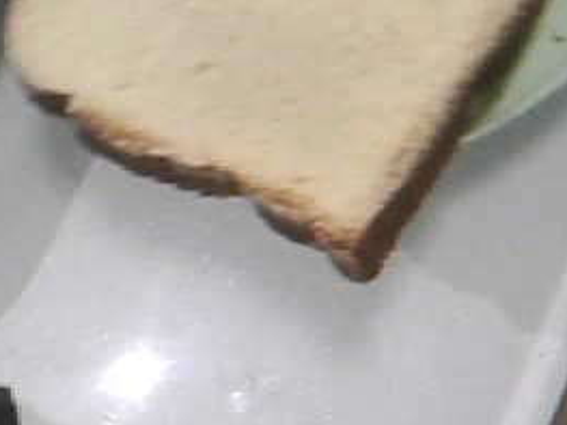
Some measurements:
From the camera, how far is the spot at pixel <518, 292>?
I'd estimate 26.3 cm.

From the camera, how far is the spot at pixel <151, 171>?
I'd estimate 26.8 cm.

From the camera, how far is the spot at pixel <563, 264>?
I'd estimate 26.1 cm.

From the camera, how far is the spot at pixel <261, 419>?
I'd estimate 28.1 cm.

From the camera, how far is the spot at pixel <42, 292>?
I'd estimate 32.1 cm.

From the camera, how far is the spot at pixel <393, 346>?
I'd estimate 27.2 cm.

